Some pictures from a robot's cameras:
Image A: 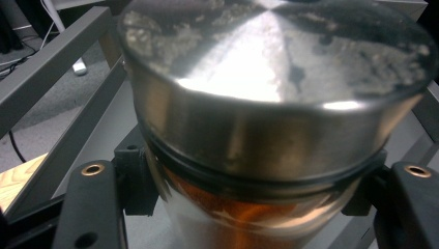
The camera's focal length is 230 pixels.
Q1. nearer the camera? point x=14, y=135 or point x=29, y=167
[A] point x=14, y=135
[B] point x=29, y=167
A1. [B] point x=29, y=167

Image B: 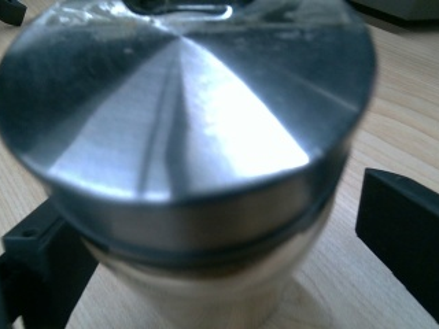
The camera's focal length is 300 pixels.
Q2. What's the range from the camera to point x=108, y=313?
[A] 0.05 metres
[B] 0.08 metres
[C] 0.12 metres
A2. [C] 0.12 metres

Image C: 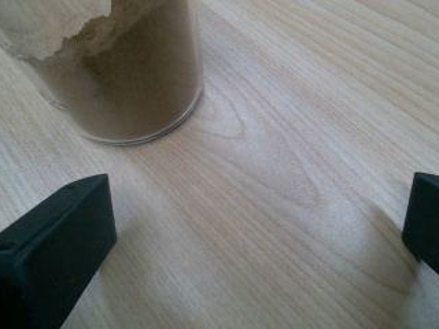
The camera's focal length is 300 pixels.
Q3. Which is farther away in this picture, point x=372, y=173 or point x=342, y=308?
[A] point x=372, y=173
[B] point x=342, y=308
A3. [A] point x=372, y=173

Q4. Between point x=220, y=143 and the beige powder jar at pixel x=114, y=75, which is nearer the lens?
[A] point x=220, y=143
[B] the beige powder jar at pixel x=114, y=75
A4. [B] the beige powder jar at pixel x=114, y=75

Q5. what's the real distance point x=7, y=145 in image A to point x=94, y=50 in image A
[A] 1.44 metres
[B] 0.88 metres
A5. [B] 0.88 metres

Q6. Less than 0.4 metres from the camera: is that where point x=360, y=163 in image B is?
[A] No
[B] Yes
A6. [B] Yes

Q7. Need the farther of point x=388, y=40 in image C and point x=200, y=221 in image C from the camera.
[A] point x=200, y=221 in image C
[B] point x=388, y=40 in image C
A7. [B] point x=388, y=40 in image C

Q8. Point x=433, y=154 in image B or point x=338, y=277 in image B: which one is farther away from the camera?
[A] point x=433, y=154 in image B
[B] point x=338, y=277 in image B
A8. [A] point x=433, y=154 in image B

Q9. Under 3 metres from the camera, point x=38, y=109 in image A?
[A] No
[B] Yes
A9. [B] Yes

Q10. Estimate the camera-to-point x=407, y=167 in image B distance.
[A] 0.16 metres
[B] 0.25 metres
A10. [A] 0.16 metres

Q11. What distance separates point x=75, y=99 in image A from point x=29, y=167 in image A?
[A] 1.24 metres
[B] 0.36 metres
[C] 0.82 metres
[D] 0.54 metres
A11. [A] 1.24 metres

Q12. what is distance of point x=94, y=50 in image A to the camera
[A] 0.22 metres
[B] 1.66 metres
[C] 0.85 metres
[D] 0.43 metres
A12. [B] 1.66 metres

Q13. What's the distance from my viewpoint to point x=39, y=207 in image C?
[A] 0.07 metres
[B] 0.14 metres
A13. [A] 0.07 metres

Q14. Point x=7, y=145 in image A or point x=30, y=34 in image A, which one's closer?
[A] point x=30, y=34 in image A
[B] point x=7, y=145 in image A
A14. [B] point x=7, y=145 in image A

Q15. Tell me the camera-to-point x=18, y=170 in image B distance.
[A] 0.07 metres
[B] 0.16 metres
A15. [B] 0.16 metres

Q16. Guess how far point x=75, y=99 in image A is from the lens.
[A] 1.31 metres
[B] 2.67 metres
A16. [A] 1.31 metres

